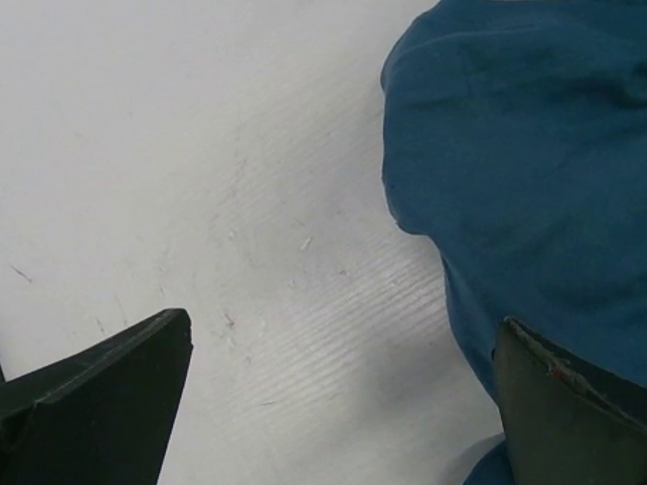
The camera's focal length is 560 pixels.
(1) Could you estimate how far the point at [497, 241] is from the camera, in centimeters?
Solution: 22.1 centimeters.
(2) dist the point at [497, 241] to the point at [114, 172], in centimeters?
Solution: Roughly 21.7 centimeters.
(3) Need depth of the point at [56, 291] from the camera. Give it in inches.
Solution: The camera is 12.7 inches from the point at [56, 291].
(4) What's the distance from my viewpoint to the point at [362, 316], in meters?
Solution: The point at [362, 316] sits about 0.278 meters away.
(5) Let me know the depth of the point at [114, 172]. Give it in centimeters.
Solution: It's 32.3 centimeters away.
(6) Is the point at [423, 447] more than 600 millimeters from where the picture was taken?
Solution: no
